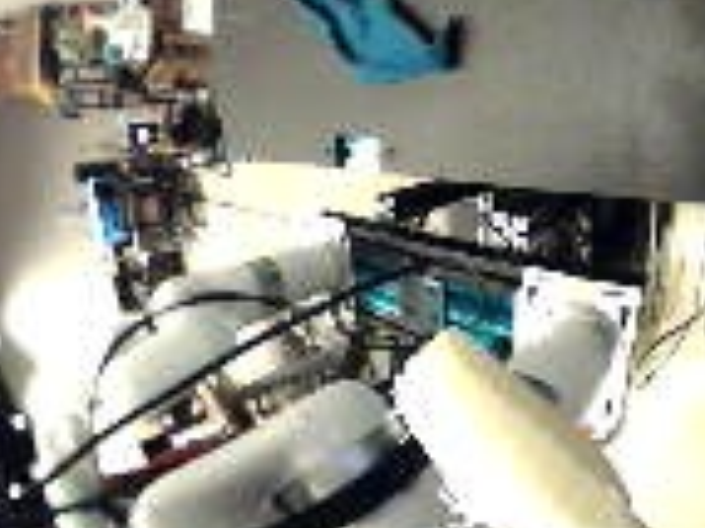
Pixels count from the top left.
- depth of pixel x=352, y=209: 1.89 m.
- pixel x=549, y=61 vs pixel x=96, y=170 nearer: Pixel x=549, y=61.
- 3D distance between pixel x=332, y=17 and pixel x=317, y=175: 1.66 m.
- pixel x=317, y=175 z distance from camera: 2.05 m.
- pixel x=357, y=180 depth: 1.78 m.
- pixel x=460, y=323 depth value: 0.52 m.
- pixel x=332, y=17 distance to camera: 0.40 m.
